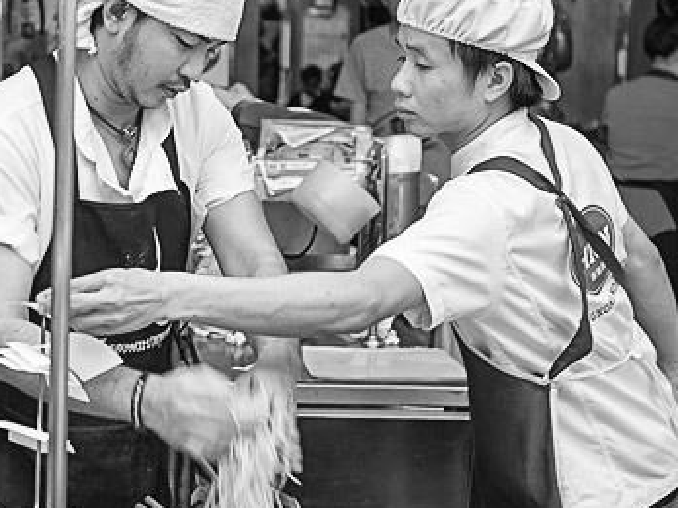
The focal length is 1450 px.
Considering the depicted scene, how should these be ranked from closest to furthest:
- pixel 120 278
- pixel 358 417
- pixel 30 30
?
pixel 120 278 < pixel 358 417 < pixel 30 30

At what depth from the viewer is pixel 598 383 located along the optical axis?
2538mm

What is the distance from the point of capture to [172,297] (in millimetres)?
1938

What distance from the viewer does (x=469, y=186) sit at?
2.35 metres

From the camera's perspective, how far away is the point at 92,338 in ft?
6.74

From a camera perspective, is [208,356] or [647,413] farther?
[208,356]

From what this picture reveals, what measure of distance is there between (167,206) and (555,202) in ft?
2.28

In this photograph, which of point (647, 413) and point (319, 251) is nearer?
point (647, 413)

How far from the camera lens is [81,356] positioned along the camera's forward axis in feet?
6.51

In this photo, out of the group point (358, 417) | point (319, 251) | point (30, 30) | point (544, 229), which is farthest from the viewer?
point (30, 30)

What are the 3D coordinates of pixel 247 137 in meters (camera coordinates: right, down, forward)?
(-0.28, -0.36, 4.44)

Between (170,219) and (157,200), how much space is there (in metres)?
0.06

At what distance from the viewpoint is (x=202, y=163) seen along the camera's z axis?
2728mm

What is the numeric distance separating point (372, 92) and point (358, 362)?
3.34 meters

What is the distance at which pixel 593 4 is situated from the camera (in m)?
8.88

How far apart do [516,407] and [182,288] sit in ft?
2.67

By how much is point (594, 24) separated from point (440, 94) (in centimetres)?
656

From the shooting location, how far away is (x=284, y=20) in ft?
49.9

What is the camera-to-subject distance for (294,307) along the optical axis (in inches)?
83.6

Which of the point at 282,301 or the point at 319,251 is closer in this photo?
the point at 282,301

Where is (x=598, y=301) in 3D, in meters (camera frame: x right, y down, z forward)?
(0.44, 0.08, 2.50)

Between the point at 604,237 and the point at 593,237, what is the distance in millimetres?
126

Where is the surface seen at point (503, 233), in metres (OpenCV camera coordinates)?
(0.26, -0.03, 2.32)
